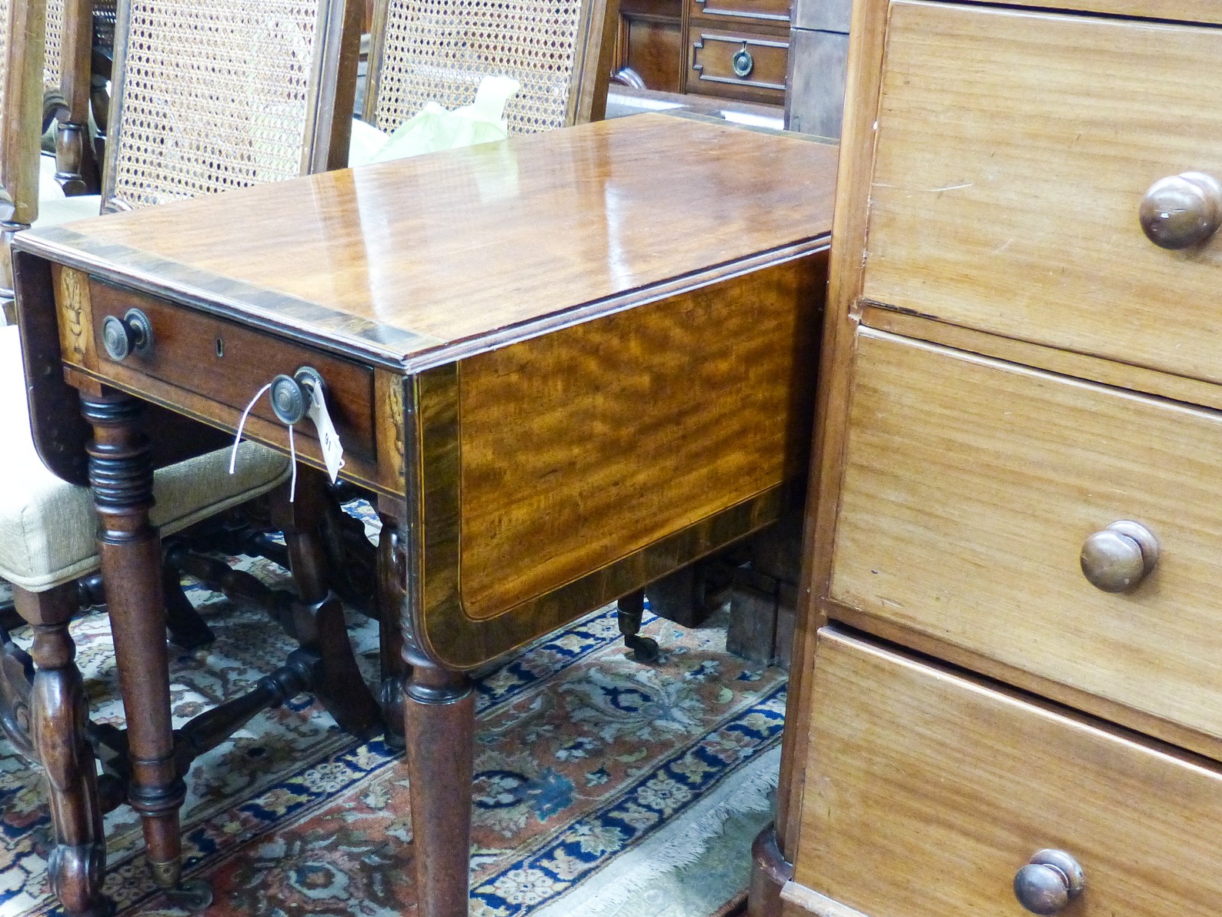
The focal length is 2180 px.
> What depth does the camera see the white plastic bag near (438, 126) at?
approximately 3.00 metres
